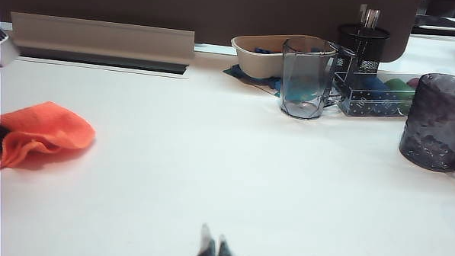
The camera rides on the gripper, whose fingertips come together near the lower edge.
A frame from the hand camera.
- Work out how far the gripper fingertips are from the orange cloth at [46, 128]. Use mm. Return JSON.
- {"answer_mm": 343}
